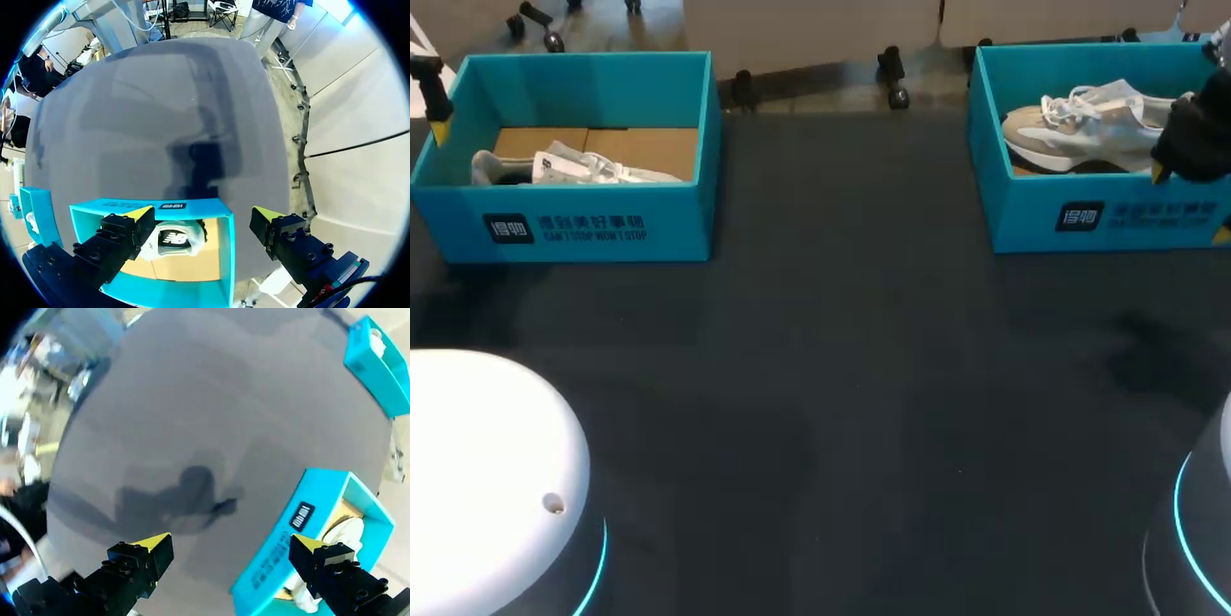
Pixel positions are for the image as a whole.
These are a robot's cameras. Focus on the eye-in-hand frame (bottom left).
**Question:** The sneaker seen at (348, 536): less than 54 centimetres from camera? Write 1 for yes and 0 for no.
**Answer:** 1

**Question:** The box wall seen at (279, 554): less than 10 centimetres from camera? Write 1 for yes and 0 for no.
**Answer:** 0

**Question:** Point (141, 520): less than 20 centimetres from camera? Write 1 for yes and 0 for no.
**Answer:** 0

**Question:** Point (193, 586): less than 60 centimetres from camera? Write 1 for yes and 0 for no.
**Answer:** 1

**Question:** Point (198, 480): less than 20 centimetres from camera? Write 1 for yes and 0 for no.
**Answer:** 0

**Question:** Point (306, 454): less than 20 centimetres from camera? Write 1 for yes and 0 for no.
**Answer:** 0

